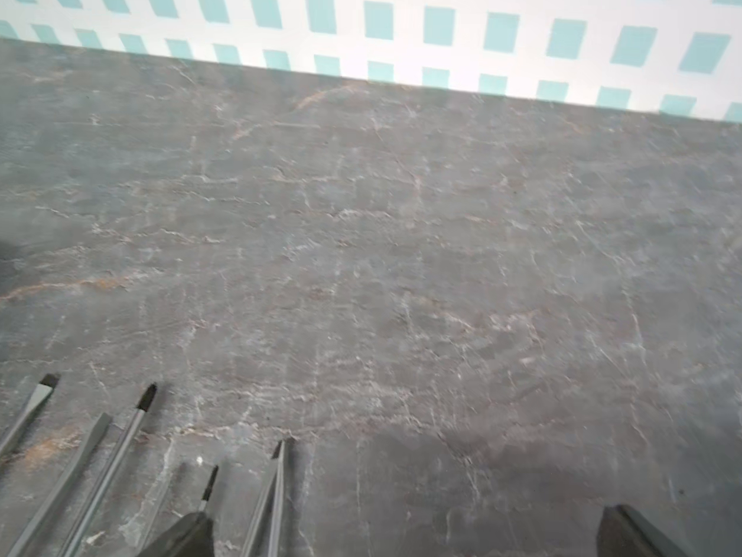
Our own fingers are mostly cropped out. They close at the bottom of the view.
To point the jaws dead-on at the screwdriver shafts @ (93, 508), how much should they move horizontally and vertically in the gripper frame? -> Shift 13.9 cm to the left and 5.7 cm down.
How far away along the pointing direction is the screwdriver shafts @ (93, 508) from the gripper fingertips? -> Roughly 5.5 cm ahead of the tips.
